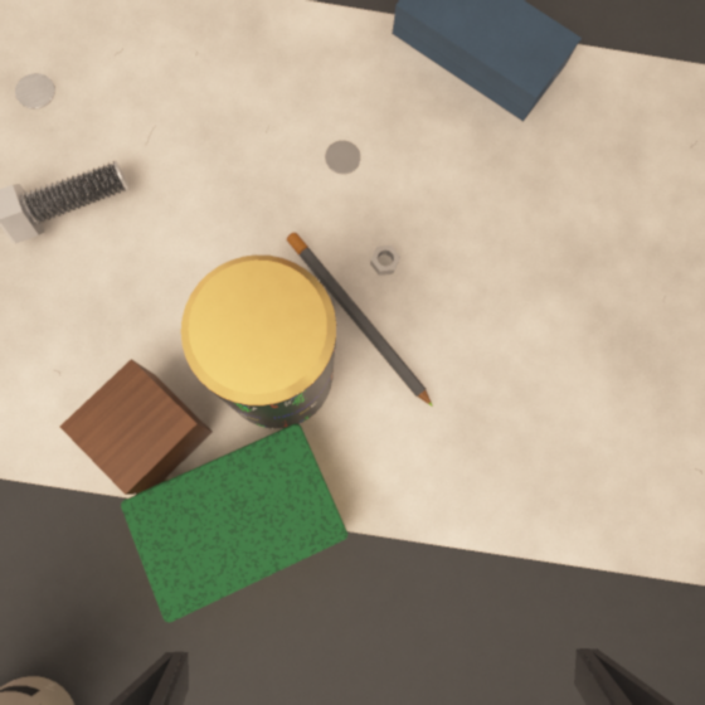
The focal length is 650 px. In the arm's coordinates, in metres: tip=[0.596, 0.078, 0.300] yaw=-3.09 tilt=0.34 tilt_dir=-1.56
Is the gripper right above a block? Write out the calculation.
Block: pixel (135, 429)
Spot straight below the gripper: (343, 546)
Error right in the picture ≈ -0.109 m
Error up in the picture ≈ 0.064 m
Picture right, in the arm's axes = (cos(yaw), sin(yaw)) = (cos(-3.09), sin(-3.09)) = (-0.999, -0.052)
Picture up, in the arm's axes = (-sin(yaw), cos(yaw)) = (0.052, -0.999)
Move = error right × picture right + error up × picture up = -0.109 × (-0.999, -0.052) + 0.064 × (0.052, -0.999) = (0.112, -0.058) m
Target = tip + move = (0.596, 0.078) + (0.112, -0.058) = (0.708, 0.020) m
Distance to move = √(0.112² + (-0.058)²) = 0.126 m
Lined up (within 0.02 m)? 0.126 ≥ 0.02, so no
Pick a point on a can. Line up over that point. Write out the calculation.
Can: pixel (262, 339)
Spot straight below the gripper: (343, 546)
Error right in the picture ≈ -0.037 m
Error up in the picture ≈ 0.095 m
Picture right, in the arm's axes = (cos(yaw), sin(yaw)) = (cos(-3.09), sin(-3.09)) = (-0.999, -0.052)
Picture up, in the arm's axes = (-sin(yaw), cos(yaw)) = (0.052, -0.999)
Move = error right × picture right + error up × picture up = -0.037 × (-0.999, -0.052) + 0.095 × (0.052, -0.999) = (0.042, -0.093) m
Target = tip + move = (0.596, 0.078) + (0.042, -0.093) = (0.638, -0.015) m
Distance to move = √(0.042² + (-0.093)²) = 0.102 m
Lined up before moving (within 0.02 m)? 0.102 ≥ 0.02, so no
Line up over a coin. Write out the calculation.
Coin: pixel (343, 157)
Spot straight below the gripper: (343, 546)
Error right in the picture ≈ 0.000 m
Error up in the picture ≈ 0.243 m
Picture right, in the arm's axes = (cos(yaw), sin(yaw)) = (cos(-3.09), sin(-3.09)) = (-0.999, -0.052)
Picture up, in the arm's axes = (-sin(yaw), cos(yaw)) = (0.052, -0.999)
Move = error right × picture right + error up × picture up = 0.000 × (-0.999, -0.052) + 0.243 × (0.052, -0.999) = (0.013, -0.243) m
Target = tip + move = (0.596, 0.078) + (0.013, -0.243) = (0.609, -0.165) m
Distance to move = √(0.013² + (-0.243)²) = 0.243 m
Lined up before moving (within 0.02 m)? 0.243 ≥ 0.02, so no
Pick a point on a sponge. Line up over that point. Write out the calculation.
Sponge: pixel (233, 521)
Spot straight below the gripper: (343, 546)
Error right in the picture ≈ -0.058 m
Error up in the picture ≈ 0.017 m
Picture right, in the arm's axes = (cos(yaw), sin(yaw)) = (cos(-3.09), sin(-3.09)) = (-0.999, -0.052)
Picture up, in the arm's axes = (-sin(yaw), cos(yaw)) = (0.052, -0.999)
Move = error right × picture right + error up × picture up = -0.058 × (-0.999, -0.052) + 0.017 × (0.052, -0.999) = (0.059, -0.014) m
Target = tip + move = (0.596, 0.078) + (0.059, -0.014) = (0.655, 0.064) m
Distance to move = √(0.059² + (-0.014)²) = 0.061 m
Lined up before moving (within 0.02 m)? 0.061 ≥ 0.02, so no
